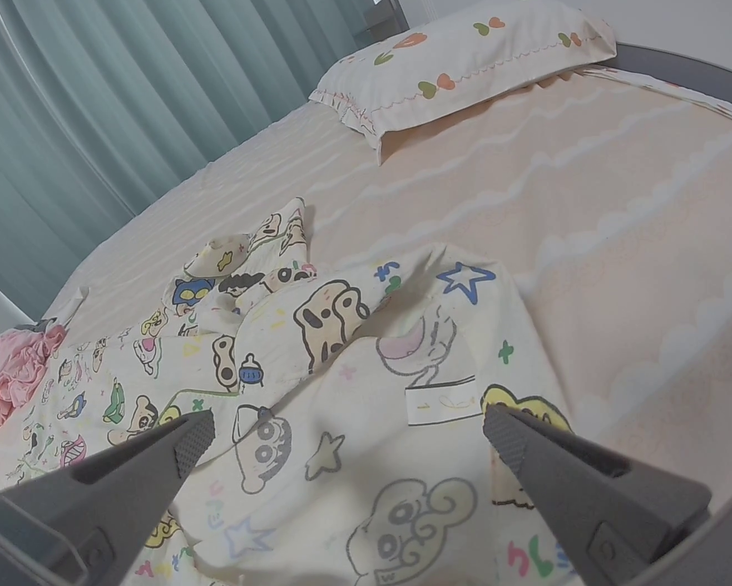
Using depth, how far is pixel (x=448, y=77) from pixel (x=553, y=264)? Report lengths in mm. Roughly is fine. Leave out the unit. 271
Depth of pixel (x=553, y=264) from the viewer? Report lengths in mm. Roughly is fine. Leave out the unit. 138
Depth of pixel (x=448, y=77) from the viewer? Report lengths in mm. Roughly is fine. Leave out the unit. 276
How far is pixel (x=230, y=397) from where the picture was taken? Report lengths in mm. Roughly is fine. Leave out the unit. 151
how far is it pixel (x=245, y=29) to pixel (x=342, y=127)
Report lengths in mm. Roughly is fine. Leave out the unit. 1091
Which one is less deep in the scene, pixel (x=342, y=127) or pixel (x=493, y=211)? pixel (x=493, y=211)
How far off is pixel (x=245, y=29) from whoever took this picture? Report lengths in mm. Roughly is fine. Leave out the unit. 899
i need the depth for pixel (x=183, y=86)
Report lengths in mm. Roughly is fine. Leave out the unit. 975
